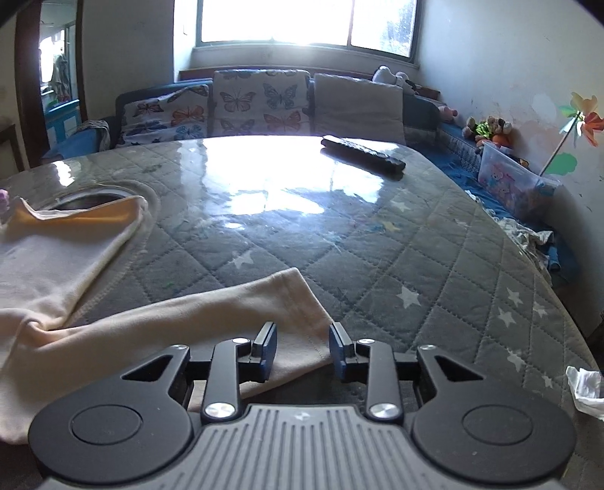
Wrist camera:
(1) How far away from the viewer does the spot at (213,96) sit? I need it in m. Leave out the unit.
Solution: 1.45
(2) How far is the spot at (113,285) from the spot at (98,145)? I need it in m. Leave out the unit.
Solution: 1.69
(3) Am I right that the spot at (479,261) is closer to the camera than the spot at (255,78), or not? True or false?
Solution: true
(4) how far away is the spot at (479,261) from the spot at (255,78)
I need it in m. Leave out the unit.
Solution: 1.64
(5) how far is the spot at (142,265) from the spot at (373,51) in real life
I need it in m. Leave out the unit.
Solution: 2.73
